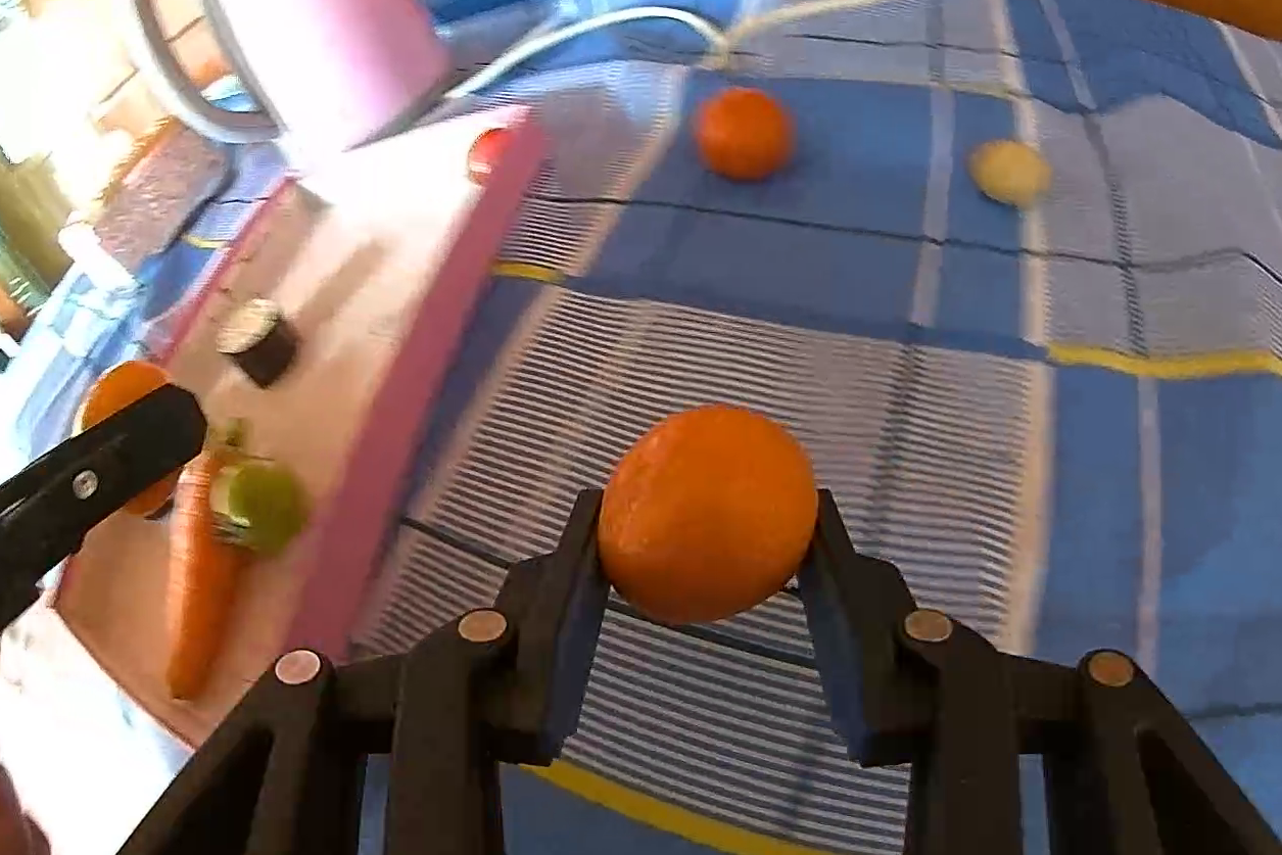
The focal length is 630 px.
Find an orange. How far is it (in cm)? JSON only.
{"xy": [707, 517], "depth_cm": 9.3}
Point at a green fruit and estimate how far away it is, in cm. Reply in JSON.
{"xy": [258, 503], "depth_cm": 16.4}
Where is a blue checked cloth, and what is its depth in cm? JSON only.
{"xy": [1206, 411], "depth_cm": 14.8}
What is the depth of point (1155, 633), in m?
0.114
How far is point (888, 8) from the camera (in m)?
0.335
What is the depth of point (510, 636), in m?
0.074
